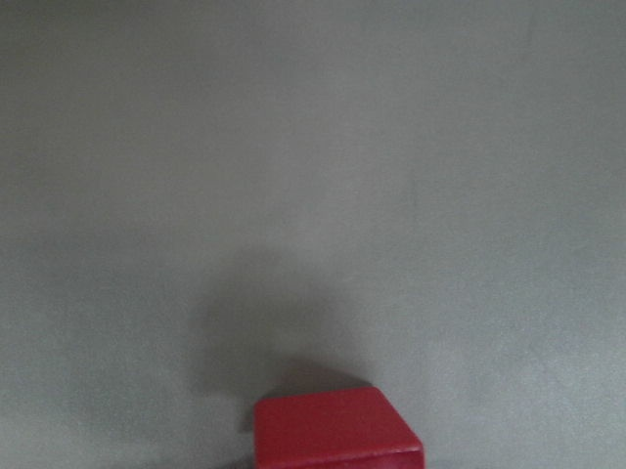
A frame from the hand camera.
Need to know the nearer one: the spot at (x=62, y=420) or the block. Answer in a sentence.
In the comparison between the spot at (x=62, y=420) and the block, the closer to the camera is the block.
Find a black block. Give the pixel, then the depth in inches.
I'd need a view that shows the black block, and this one doesn't.
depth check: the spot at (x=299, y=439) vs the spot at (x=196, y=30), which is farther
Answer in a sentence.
Of the two, the spot at (x=299, y=439) and the spot at (x=196, y=30), the farther is the spot at (x=196, y=30).
